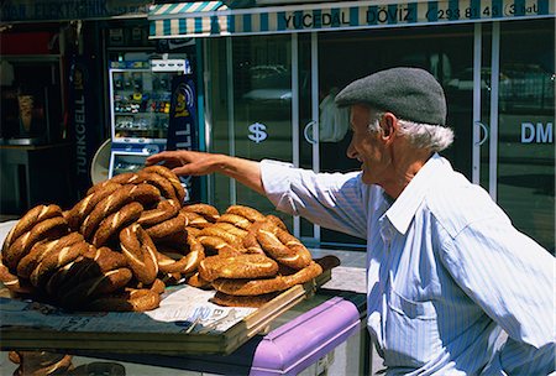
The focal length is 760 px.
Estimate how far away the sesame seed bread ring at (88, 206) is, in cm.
266.0
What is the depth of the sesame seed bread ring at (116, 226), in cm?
253.5
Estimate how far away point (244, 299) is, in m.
2.496
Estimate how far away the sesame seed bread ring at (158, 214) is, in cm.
271.1
